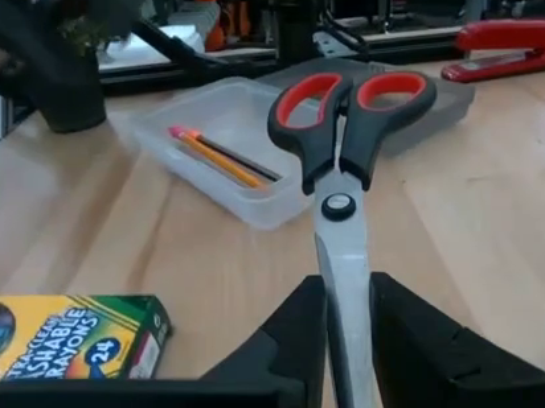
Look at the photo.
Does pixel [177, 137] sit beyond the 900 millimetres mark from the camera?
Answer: no
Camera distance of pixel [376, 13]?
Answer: 3774 millimetres
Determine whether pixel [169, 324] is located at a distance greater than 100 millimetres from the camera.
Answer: yes
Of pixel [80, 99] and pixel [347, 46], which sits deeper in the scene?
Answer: pixel [347, 46]
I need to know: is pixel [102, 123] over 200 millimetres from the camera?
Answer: yes
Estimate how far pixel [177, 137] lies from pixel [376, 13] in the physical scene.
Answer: 3854 millimetres
